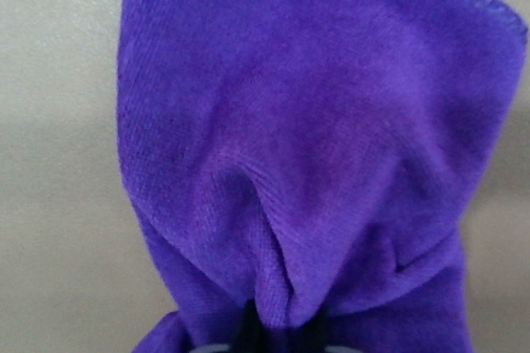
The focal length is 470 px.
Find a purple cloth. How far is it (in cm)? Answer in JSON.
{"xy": [318, 78], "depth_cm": 13.9}
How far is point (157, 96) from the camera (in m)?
0.14
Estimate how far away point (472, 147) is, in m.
0.14
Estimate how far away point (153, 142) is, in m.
0.14
